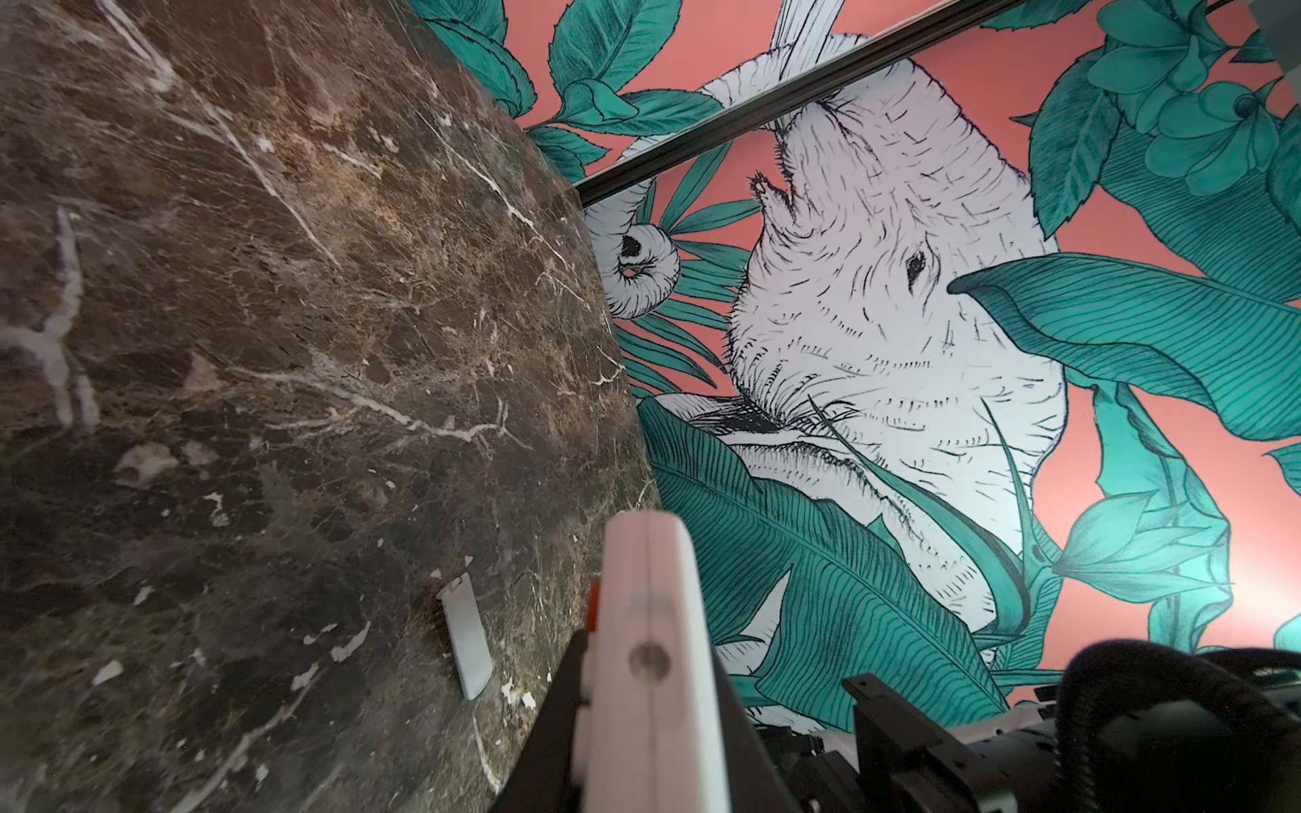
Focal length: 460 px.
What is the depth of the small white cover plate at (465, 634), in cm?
25.4
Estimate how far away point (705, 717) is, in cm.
6.5
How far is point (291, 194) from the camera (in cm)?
23.9
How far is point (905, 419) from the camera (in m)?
0.697
